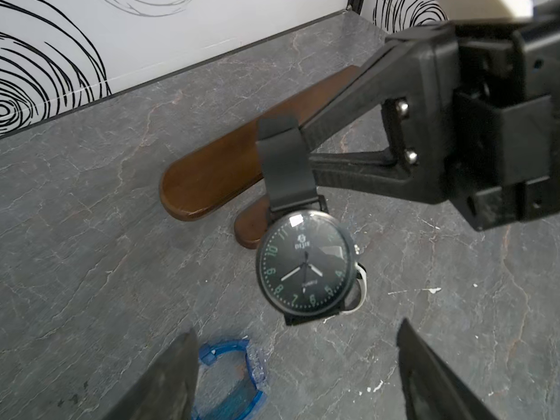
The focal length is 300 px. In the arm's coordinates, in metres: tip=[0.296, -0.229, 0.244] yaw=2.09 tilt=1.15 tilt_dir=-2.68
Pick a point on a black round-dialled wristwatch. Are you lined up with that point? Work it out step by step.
Black round-dialled wristwatch: at (304, 267)
Spot straight below the gripper: (266, 405)
Error right in the picture ≈ 0.004 m
Error up in the picture ≈ 0.025 m
Picture right, in the arm's axes = (cos(yaw), sin(yaw)) = (cos(2.09), sin(2.09)) = (-0.496, 0.868)
Picture up, in the arm's axes = (-sin(yaw), cos(yaw)) = (-0.868, -0.496)
Move = error right × picture right + error up × picture up = 0.004 × (-0.496, 0.868) + 0.025 × (-0.868, -0.496) = (-0.024, -0.009) m
Target = tip + move = (0.296, -0.229) + (-0.024, -0.009) = (0.272, -0.238) m
Distance to move = √((-0.024)² + (-0.009)²) = 0.026 m
Lined up (within 0.02 m)? 0.026 ≥ 0.02, so no
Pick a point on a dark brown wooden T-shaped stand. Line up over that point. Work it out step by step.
Dark brown wooden T-shaped stand: at (213, 178)
Spot straight below the gripper: (266, 405)
Error right in the picture ≈ -0.055 m
Error up in the picture ≈ 0.127 m
Picture right, in the arm's axes = (cos(yaw), sin(yaw)) = (cos(2.09), sin(2.09)) = (-0.496, 0.868)
Picture up, in the arm's axes = (-sin(yaw), cos(yaw)) = (-0.868, -0.496)
Move = error right × picture right + error up × picture up = -0.055 × (-0.496, 0.868) + 0.127 × (-0.868, -0.496) = (-0.083, -0.111) m
Target = tip + move = (0.296, -0.229) + (-0.083, -0.111) = (0.213, -0.340) m
Distance to move = √((-0.083)² + (-0.111)²) = 0.139 m
Lined up before moving (within 0.02 m)? 0.139 ≥ 0.02, so no
